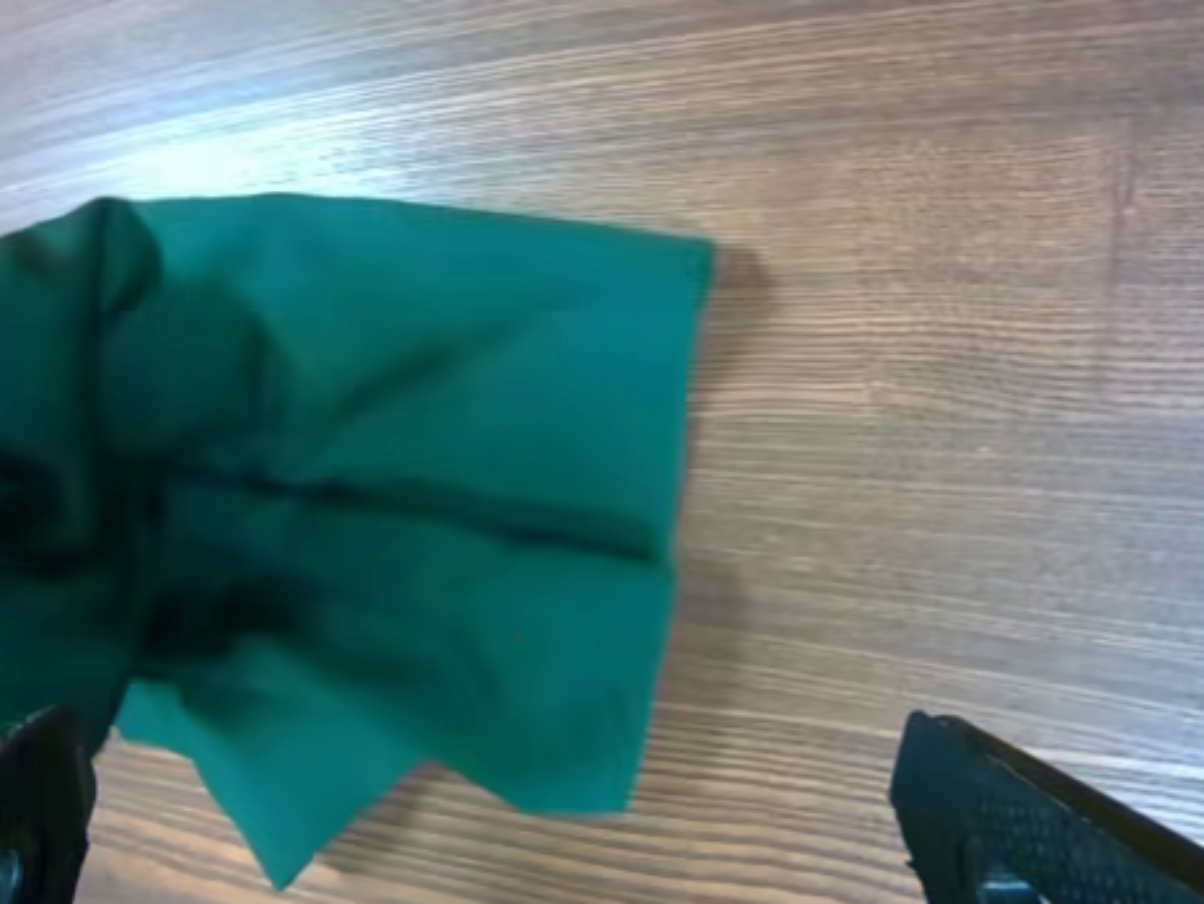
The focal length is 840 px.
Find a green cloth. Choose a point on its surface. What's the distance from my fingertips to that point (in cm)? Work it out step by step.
Where the fingertips would meet: at (510, 752), depth: about 9.5 cm
Green cloth: at (340, 395), depth: about 38.1 cm
Forward = object depth - fingertip depth = 38.1 - 9.5 = 28.6 cm
Right of the fingertips: about -7.8 cm
Down from the fingertips: about -5.7 cm
Total distance = sqrt(forward^2 + right^2 + down^2) = sqrt(28.6^2 + (-7.8)^2 + (-5.7)^2) = 30.2 cm
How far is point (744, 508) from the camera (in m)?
0.33
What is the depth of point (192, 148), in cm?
41.5
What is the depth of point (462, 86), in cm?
36.4
